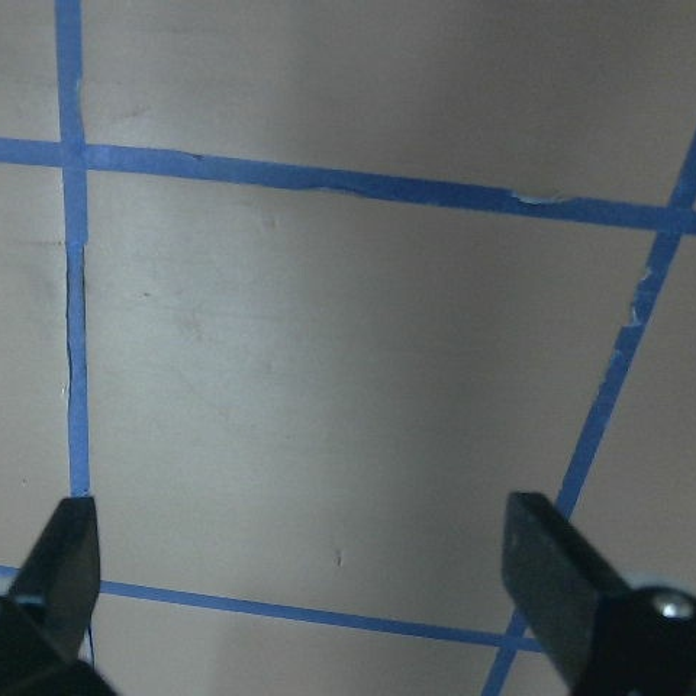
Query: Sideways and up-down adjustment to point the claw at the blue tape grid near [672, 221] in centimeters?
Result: Correction is 15.1 cm to the right and 6.4 cm up.
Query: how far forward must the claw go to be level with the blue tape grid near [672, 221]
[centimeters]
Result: Something like 12.4 cm.
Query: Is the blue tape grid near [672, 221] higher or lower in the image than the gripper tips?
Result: The blue tape grid near [672, 221] is higher in the image.
